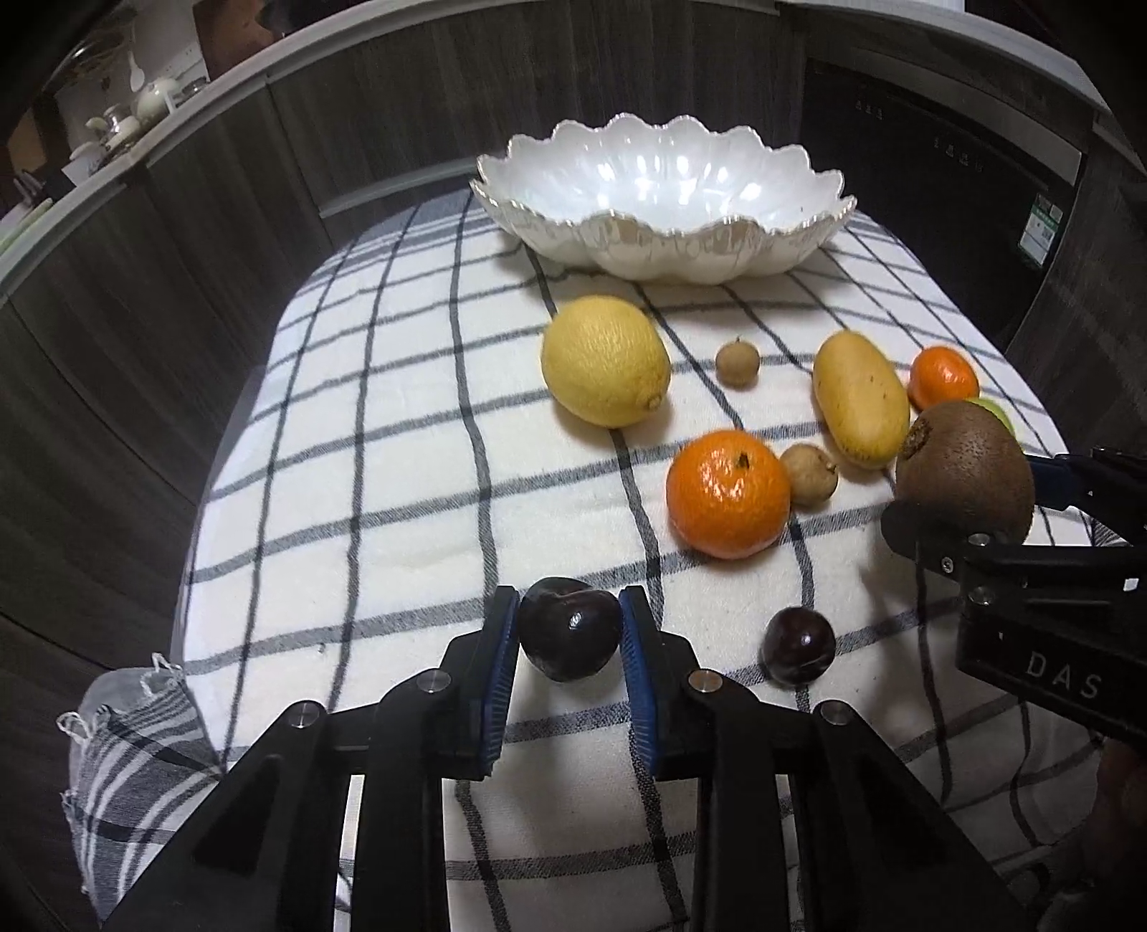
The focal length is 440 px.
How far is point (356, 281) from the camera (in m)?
0.32
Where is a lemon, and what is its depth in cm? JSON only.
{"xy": [603, 354], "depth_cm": 16.7}
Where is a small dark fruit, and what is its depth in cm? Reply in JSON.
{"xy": [567, 622], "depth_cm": 10.5}
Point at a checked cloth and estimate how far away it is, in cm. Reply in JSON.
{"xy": [403, 467], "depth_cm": 20.4}
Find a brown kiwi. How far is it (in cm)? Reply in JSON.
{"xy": [933, 464], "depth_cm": 10.6}
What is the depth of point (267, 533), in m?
0.19
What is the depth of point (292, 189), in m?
0.60
